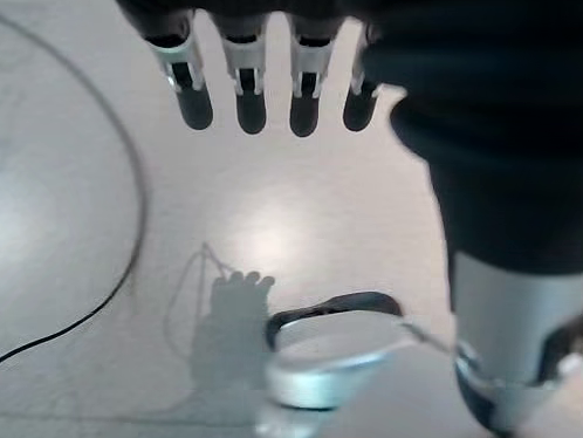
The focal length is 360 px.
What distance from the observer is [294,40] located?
6.19 inches

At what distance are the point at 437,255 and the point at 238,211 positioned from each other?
316 mm

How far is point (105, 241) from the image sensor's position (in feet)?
1.707

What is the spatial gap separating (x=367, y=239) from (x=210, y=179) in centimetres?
25.9

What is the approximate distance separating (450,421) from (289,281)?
14.89 inches

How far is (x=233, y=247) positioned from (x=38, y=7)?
526 mm

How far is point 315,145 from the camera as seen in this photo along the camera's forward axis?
60.1 centimetres

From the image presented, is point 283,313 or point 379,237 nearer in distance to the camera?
point 283,313

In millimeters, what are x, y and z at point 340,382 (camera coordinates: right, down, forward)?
(36, 122, 264)

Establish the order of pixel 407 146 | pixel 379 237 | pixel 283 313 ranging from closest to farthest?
pixel 407 146 → pixel 283 313 → pixel 379 237

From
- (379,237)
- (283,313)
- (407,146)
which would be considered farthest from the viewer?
(379,237)

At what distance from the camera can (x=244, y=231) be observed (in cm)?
54.5

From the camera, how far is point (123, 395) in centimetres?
46.5

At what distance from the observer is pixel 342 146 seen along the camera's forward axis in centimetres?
60.5

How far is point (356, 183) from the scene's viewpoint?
58.8cm

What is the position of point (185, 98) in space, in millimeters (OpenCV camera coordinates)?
(-47, -53, 164)

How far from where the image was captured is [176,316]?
19.64 inches

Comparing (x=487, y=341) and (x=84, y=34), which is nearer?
(x=487, y=341)

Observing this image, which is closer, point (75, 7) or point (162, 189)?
point (162, 189)

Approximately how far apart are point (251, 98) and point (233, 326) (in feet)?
1.266

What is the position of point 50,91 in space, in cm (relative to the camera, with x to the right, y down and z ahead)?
(-37.7, -19.8, 58.3)

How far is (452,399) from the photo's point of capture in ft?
0.559

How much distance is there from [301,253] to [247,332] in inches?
5.45
